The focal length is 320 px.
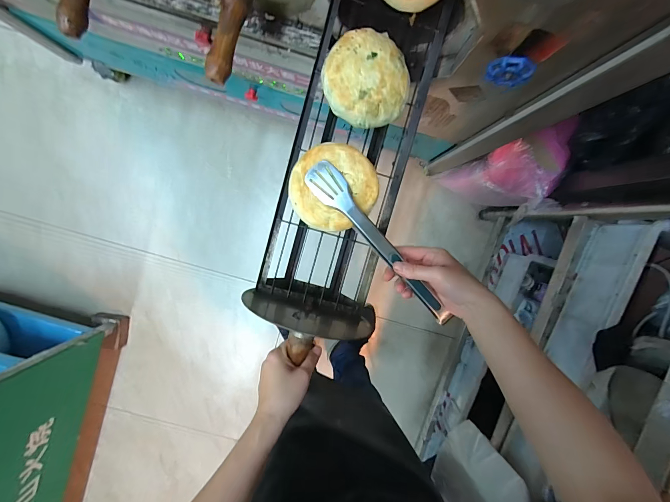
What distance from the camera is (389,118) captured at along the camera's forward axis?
430 mm

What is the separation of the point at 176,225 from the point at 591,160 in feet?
4.102

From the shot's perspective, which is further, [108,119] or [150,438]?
[150,438]

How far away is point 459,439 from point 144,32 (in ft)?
3.535

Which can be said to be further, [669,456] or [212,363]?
[212,363]

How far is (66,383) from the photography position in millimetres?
934

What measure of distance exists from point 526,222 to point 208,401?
1286 mm

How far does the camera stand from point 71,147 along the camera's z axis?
3.736 ft

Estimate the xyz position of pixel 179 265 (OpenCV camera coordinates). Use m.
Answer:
(-0.565, 0.052, 1.154)

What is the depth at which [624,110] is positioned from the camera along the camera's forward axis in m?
0.667

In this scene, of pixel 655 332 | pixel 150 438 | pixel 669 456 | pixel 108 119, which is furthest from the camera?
pixel 150 438

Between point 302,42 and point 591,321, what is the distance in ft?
2.351

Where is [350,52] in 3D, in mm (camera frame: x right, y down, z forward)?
(20, -254, 406)

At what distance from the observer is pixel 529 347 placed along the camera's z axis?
0.353m

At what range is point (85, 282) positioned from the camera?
114.2 cm

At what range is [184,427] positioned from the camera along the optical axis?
122.5cm

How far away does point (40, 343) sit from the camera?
1006 millimetres

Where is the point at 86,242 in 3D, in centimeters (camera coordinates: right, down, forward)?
(-89.4, -3.0, 114.3)

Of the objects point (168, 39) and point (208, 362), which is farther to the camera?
point (208, 362)

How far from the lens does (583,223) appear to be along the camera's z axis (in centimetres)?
67.4

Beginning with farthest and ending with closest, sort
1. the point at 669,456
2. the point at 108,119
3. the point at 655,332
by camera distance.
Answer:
the point at 108,119 → the point at 655,332 → the point at 669,456

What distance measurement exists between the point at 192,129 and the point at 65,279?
70.9cm

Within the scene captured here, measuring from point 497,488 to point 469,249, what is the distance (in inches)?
30.15
